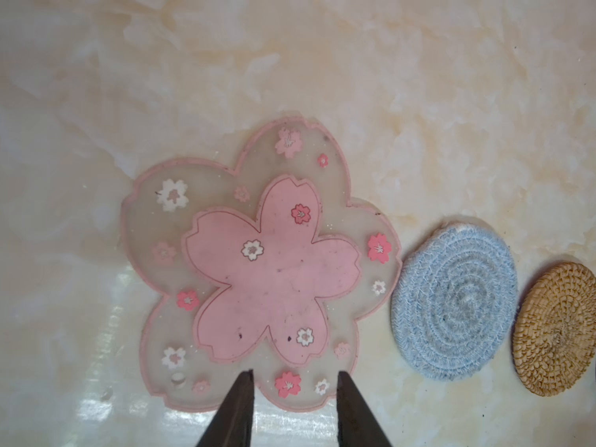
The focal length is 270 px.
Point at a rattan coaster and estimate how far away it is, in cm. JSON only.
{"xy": [556, 329], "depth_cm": 22.0}
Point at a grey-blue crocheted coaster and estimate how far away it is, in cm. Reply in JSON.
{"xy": [453, 304], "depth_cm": 18.2}
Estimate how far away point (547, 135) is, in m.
0.20
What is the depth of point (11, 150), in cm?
10.7
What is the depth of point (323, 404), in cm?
16.2
